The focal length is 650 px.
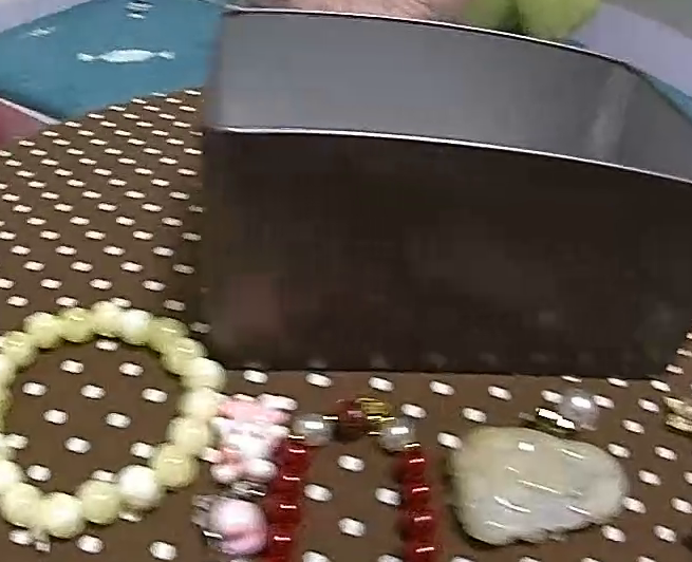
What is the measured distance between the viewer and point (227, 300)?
0.152 m

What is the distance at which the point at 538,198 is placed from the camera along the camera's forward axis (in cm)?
14.0

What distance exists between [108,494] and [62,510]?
0.010m

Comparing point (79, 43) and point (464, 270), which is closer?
point (464, 270)

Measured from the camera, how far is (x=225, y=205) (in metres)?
0.135

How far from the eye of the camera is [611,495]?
0.139m

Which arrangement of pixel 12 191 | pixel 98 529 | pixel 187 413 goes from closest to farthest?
pixel 98 529, pixel 187 413, pixel 12 191

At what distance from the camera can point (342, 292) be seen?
15.3cm

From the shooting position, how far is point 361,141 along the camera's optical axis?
12.9cm

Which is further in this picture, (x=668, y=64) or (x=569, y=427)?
(x=668, y=64)

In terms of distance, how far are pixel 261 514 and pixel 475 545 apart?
0.049 m

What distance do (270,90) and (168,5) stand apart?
1307 millimetres

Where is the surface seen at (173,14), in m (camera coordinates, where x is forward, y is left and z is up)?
(1.282, 0.343, 0.590)

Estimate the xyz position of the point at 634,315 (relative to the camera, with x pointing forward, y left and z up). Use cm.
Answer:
(16.7, -7.9, -0.6)

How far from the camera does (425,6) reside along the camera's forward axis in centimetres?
112.0

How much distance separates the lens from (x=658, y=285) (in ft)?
0.525

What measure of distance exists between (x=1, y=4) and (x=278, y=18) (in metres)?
1.306

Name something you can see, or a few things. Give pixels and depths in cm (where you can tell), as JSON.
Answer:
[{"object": "open dark grey box", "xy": [460, 228], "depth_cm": 14.4}, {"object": "cream bead bracelet", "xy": [88, 425]}, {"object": "red bead bracelet", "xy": [415, 556]}, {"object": "pale jade pendant", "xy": [531, 483], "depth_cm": 13.8}]
